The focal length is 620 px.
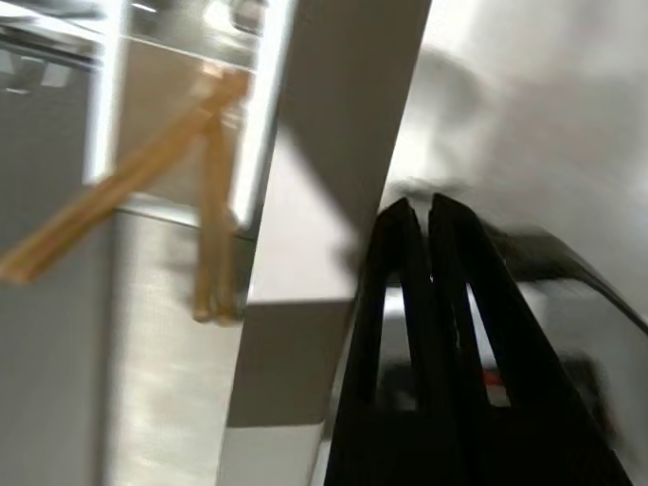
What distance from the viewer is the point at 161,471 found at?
1.116 metres

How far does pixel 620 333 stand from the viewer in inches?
25.63

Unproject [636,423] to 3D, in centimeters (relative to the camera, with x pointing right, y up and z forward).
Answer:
(36.5, -21.1, 68.8)

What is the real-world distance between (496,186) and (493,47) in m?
0.193

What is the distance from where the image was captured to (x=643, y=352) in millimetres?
660

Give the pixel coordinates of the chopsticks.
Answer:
(117, 184)

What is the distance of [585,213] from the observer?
866 mm

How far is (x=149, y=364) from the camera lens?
1.028 meters

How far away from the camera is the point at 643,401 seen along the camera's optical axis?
2.224ft

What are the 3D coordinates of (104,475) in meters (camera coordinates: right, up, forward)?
(-0.367, -0.391, 1.067)

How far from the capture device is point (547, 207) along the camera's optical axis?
868mm

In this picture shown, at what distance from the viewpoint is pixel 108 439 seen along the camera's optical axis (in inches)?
41.80

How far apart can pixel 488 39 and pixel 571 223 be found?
0.946ft
